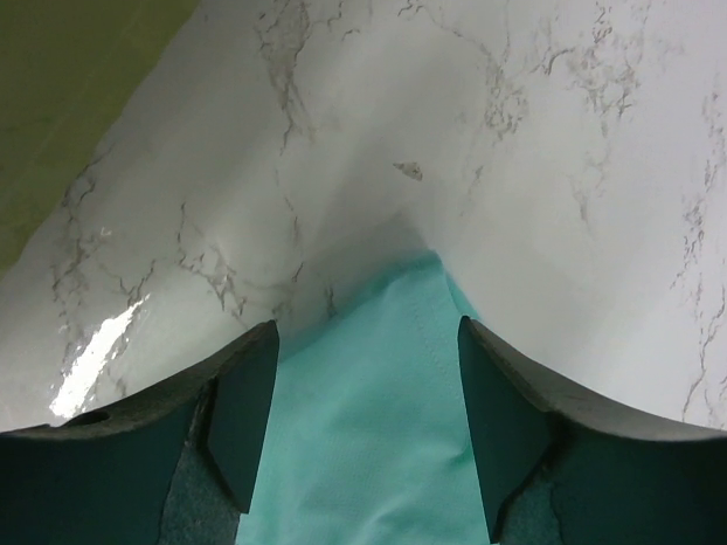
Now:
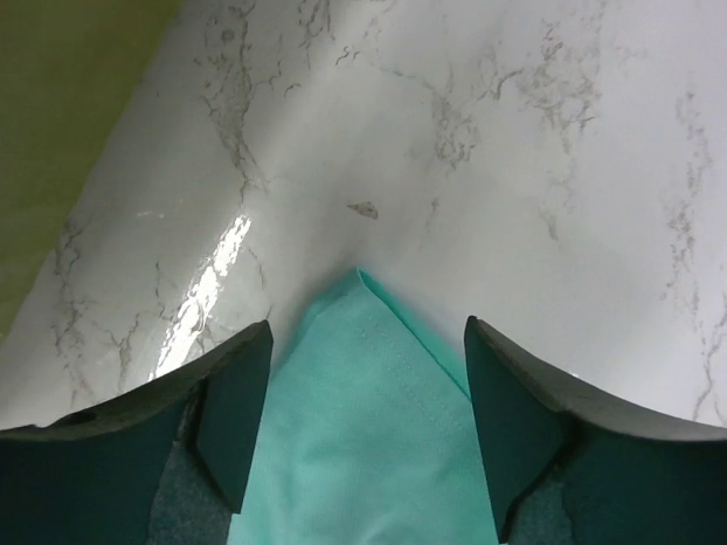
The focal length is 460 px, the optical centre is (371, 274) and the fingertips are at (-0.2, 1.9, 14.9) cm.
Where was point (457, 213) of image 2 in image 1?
[499, 184]
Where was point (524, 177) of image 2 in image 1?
[563, 155]
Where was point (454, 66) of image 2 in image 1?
[511, 35]
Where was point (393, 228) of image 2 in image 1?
[436, 192]
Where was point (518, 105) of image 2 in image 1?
[566, 84]
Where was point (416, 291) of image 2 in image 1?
[452, 260]
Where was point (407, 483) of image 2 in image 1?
[424, 465]
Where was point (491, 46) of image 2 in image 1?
[548, 20]
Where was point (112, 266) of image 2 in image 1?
[131, 203]
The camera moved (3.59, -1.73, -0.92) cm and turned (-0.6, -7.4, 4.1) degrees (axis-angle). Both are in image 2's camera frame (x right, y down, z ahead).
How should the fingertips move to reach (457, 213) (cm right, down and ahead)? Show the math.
Same point in image 1: (499, 184)
Lens distortion: small
Without the rotation = (499, 184) rotated by (0.6, 7.4, -4.1) degrees = (559, 163)
Shift in x = 559 - 457 = 102 px
Pixels from centre = 559 - 371 = 188 px
Depth = (focal length * move right - pixels from centre * move ahead) / shift = (460 * 3.59 - 188 * (-0.92)) / 102 = (1651.4 - (-172.96)) / 102 = 1824.36 / 102 = 17.9 cm
Right of the camera = (x - centre x) * depth / focal length = (457 - 371) * 17.9 / 460 = 3.3 cm
Down from the camera = (y - centre y) * depth / focal length = (213 - 274) * 17.9 / 460 = -2.4 cm
From the fingertips = (right, down, depth) - fingertips = (3.3, -2.4, 17.9) - (-0.2, 1.9, 14.9) = (3.5, -4.3, 3.0) cm
Would closing now pinch that exact spot? no
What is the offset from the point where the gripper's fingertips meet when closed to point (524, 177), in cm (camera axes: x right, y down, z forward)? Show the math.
Same point in image 1: (563, 155)
Lens distortion: small
Without the rotation = (563, 155) rotated by (0.6, 7.4, -4.1) degrees = (628, 125)
Shift in x = 628 - 524 = 104 px
Pixels from centre = 628 - 371 = 257 px
Depth = (focal length * move right - pixels from centre * move ahead) / shift = (460 * 3.59 - 257 * (-0.92)) / 104 = (1651.4 - (-236.44)) / 104 = 1887.84 / 104 = 18.2 cm
Right of the camera = (x - centre x) * depth / focal length = (524 - 371) * 18.2 / 460 = 6.1 cm
Down from the camera = (y - centre y) * depth / focal length = (177 - 274) * 18.2 / 460 = -3.8 cm
From the fingertips = (right, down, depth) - fingertips = (6.1, -3.8, 18.2) - (-0.2, 1.9, 14.9) = (6.3, -5.7, 3.3) cm
Would closing now pinch that exact spot? no
